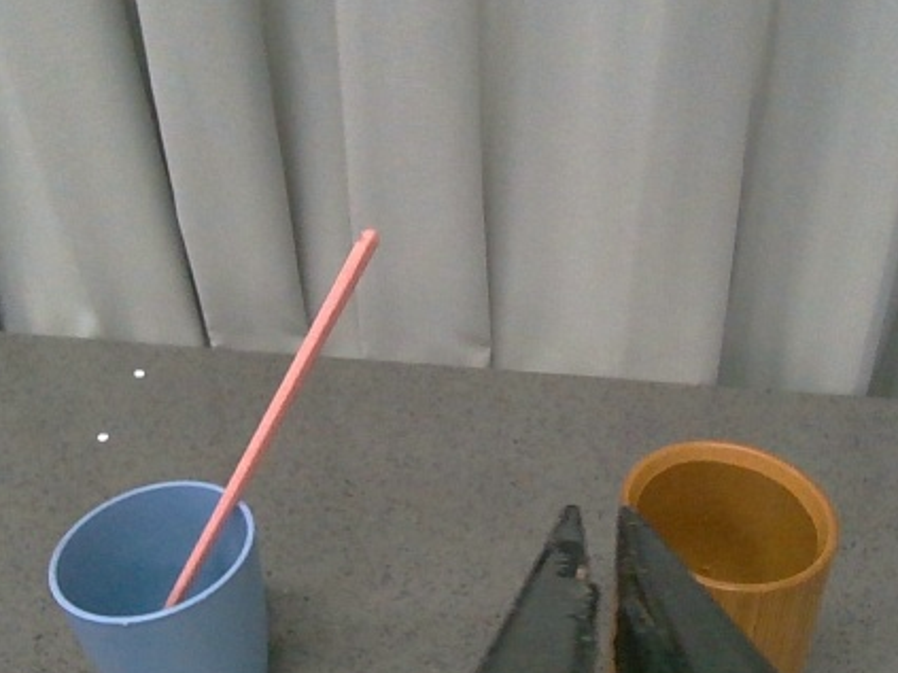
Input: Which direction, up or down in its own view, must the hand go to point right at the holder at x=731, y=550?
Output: Down
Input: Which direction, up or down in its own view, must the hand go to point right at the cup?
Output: Down
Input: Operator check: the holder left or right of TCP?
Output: Right
